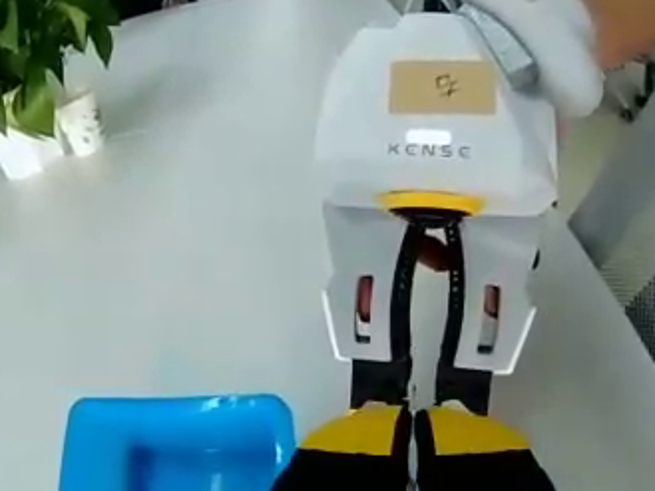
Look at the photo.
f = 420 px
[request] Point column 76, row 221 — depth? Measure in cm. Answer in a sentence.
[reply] In camera coordinates, point column 76, row 221 has a depth of 38.5 cm.
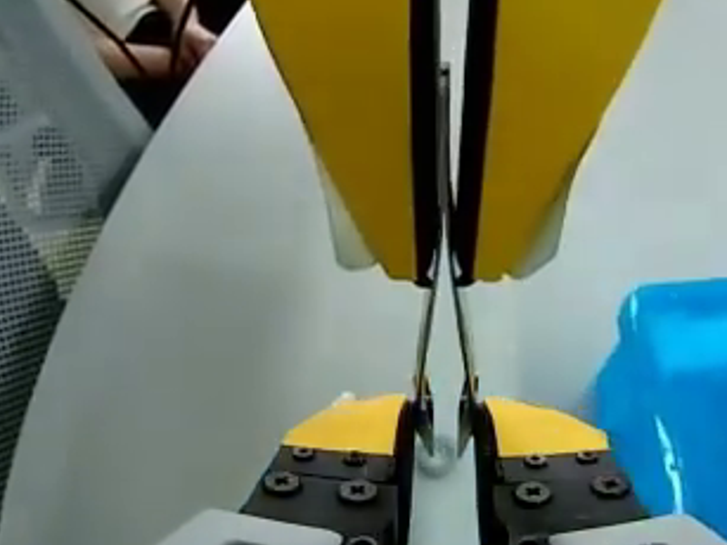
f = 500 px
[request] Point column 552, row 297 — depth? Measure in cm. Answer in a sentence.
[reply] In camera coordinates, point column 552, row 297 has a depth of 19.4 cm.
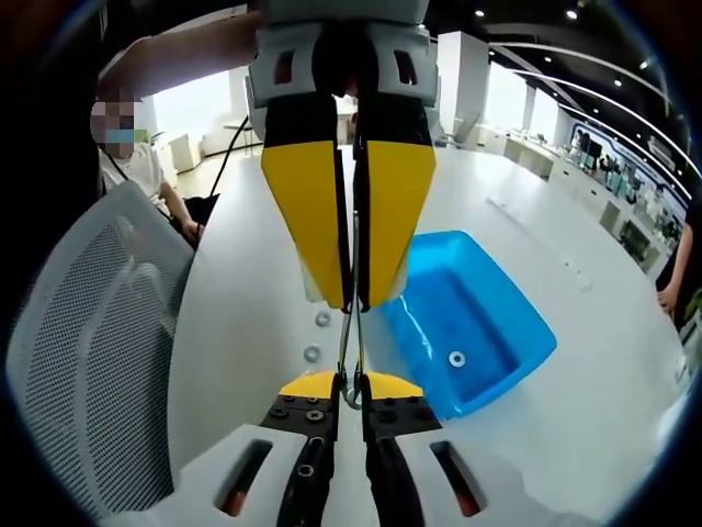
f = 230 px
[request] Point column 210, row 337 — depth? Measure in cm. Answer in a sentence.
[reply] In camera coordinates, point column 210, row 337 has a depth of 19.3 cm.
